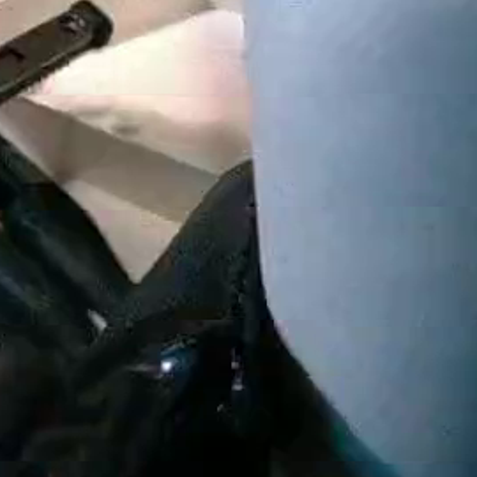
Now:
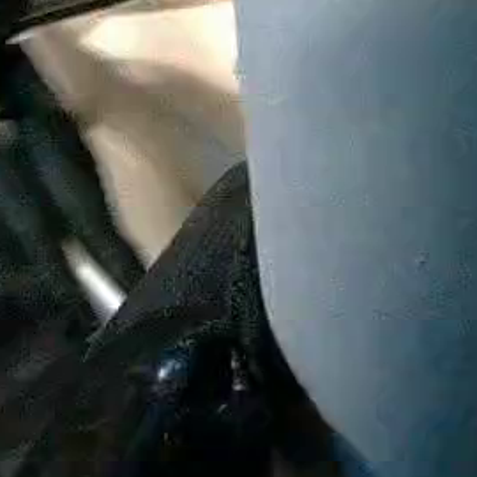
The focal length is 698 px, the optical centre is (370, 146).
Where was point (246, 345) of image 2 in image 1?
on the gripper
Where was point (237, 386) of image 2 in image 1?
on the gripper
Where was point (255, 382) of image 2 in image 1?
on the gripper
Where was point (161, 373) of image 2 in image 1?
on the gripper
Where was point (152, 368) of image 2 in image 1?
on the gripper
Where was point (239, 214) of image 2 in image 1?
on the gripper
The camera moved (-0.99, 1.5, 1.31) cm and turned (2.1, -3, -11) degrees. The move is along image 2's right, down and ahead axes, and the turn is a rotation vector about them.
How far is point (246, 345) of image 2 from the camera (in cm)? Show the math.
In image 1: it moves with the camera, so can't triangulate
Estimated depth: about 7.0 cm
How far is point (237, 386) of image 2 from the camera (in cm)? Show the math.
In image 1: it moves with the camera, so can't triangulate
Estimated depth: about 6.9 cm
